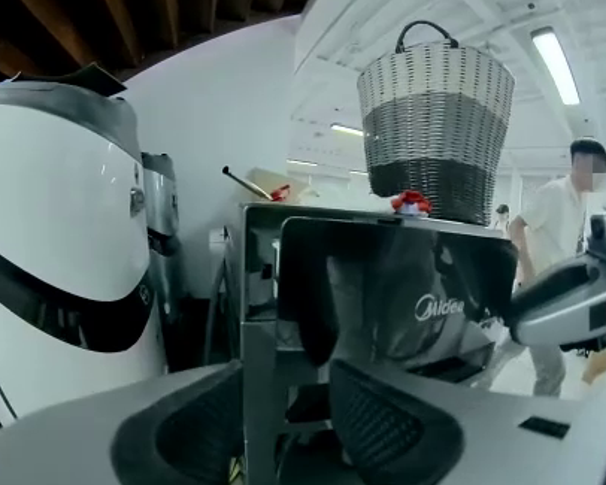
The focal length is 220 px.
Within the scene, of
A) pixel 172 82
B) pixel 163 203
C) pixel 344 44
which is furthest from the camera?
pixel 344 44

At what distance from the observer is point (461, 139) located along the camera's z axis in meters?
0.428

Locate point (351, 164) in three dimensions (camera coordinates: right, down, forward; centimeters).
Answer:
(109.0, -172.7, 482.2)

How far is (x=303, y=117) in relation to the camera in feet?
12.969

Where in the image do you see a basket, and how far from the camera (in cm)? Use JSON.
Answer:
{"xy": [435, 114], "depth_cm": 42.9}

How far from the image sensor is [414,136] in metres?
0.468

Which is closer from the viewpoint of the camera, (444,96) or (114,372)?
(114,372)

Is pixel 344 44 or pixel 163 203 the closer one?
pixel 163 203

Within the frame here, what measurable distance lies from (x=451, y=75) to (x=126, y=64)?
1.822 metres

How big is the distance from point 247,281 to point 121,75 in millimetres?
1850

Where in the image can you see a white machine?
(32, 241)

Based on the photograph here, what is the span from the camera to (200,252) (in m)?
1.583

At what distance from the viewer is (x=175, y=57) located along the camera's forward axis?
118.2 centimetres

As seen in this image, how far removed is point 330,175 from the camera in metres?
4.776

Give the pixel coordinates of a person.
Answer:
(572,233)

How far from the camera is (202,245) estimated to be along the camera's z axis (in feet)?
5.170

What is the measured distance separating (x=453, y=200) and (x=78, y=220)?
71.1 centimetres

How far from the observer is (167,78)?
1.207m

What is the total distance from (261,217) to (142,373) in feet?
1.467

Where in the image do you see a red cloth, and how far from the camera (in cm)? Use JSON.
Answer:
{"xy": [409, 199], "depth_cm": 36.6}

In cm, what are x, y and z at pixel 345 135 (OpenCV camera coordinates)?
(88.9, -220.1, 433.2)
